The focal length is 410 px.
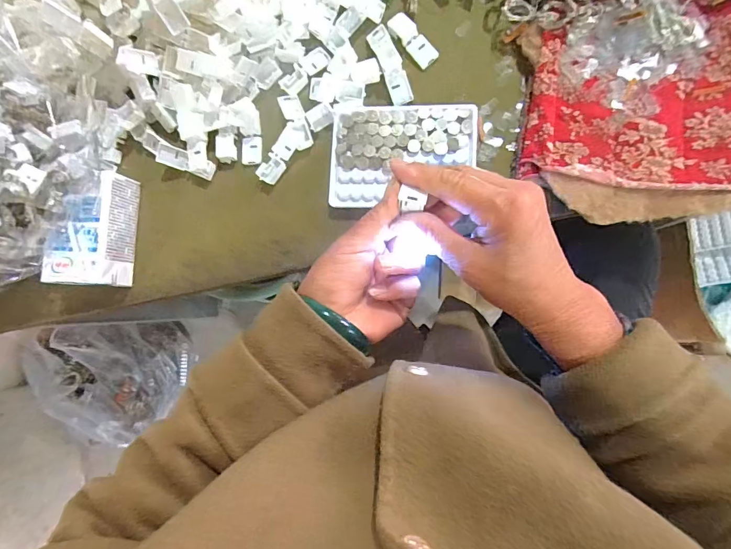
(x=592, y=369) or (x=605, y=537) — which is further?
(x=592, y=369)

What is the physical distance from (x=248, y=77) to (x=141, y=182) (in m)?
0.152

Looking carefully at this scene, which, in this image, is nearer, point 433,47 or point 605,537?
point 605,537

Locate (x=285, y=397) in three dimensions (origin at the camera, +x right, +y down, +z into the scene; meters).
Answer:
(-0.050, 0.078, 0.255)

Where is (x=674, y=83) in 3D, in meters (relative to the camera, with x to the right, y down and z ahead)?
(0.251, -0.155, 0.329)

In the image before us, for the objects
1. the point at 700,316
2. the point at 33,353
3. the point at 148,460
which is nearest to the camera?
the point at 148,460

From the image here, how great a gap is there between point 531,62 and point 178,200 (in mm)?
355

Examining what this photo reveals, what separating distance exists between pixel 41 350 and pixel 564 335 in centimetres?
127.2

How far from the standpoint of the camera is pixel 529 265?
0.833ft

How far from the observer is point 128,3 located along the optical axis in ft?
1.200

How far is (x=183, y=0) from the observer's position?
355mm

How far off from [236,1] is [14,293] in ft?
1.199

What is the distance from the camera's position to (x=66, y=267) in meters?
0.376

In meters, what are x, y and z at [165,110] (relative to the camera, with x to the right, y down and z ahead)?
(-0.196, -0.160, 0.397)

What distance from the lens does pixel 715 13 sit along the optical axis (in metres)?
0.325

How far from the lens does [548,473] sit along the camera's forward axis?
0.181 m

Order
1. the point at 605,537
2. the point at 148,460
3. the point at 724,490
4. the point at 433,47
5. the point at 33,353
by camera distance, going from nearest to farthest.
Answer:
the point at 605,537 < the point at 724,490 < the point at 148,460 < the point at 433,47 < the point at 33,353

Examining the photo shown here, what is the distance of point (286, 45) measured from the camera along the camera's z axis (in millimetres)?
382

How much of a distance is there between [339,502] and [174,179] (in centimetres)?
34.5

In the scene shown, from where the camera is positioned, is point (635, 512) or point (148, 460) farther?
point (148, 460)

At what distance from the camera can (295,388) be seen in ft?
0.857

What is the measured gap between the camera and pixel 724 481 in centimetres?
22.2

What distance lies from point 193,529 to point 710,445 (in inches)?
10.84
